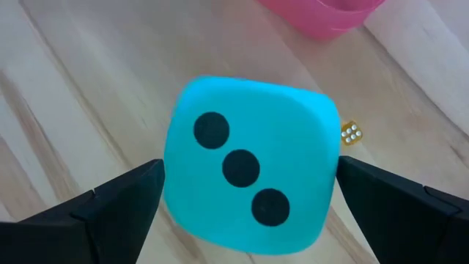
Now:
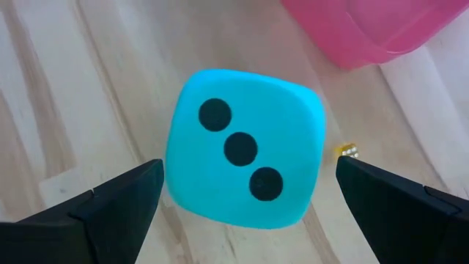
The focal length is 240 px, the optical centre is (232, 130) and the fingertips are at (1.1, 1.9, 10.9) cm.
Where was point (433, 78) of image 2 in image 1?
[431, 19]
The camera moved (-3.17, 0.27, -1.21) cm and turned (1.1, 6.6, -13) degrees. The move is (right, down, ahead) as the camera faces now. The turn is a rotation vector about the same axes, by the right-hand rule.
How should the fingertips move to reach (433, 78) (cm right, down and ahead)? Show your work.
Same point in image 1: (431, 19)
Lens distortion: small
Without the rotation = (431, 19) rotated by (-1.1, -6.6, 13) degrees = (404, 74)
Disparity in x = 404 - 433 = -29 px
Pixels from centre = 404 - 232 = 172 px
Depth = (focal length * move right - pixels from centre * move ahead) / disparity = (240 * (-3.17) - 172 * (-1.21)) / (-29) = (-760.8 - (-208.12)) / (-29) = -552.68 / (-29) = 19.1 cm
Right of the camera ≈ 16.3 cm
Down from the camera ≈ -4.1 cm
Offset = (right, down, depth) - fingertips = (16.3, -4.1, 19.1) - (1.1, 1.9, 10.9) = (15.2, -6.0, 8.2) cm
Between the fingers? no
